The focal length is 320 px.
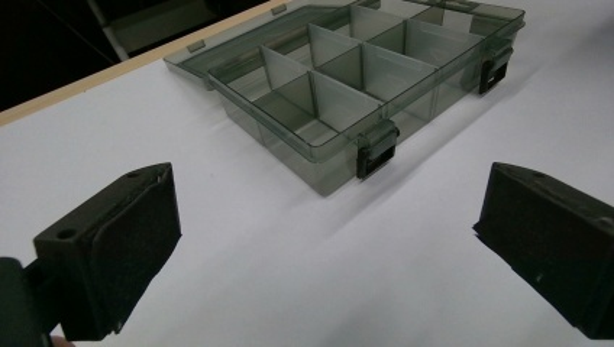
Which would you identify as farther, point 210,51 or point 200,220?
point 210,51

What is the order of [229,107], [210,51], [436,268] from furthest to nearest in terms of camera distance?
[210,51] → [229,107] → [436,268]

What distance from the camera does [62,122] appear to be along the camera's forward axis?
11.72 inches

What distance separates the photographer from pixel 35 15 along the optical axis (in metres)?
1.319

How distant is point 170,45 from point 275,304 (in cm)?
43.1

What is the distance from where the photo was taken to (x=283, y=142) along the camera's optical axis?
189 mm

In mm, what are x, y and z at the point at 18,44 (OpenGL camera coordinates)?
(-1176, 529, -1273)

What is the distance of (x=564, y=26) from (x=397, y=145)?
8.61 inches

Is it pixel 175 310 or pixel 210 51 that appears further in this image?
pixel 210 51

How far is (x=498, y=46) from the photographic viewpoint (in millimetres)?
210

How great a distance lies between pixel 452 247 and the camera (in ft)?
0.502

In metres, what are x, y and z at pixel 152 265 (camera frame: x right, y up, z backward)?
(-0.039, -0.023, -0.078)

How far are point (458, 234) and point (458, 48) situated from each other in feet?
0.456

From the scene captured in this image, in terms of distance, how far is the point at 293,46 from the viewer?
0.879 feet

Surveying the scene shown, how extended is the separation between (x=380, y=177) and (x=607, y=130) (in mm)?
141

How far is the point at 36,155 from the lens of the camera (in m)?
0.264

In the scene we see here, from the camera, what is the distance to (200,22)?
157.2 cm

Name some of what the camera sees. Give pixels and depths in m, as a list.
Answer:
- box [341, 155]: 0.169 m
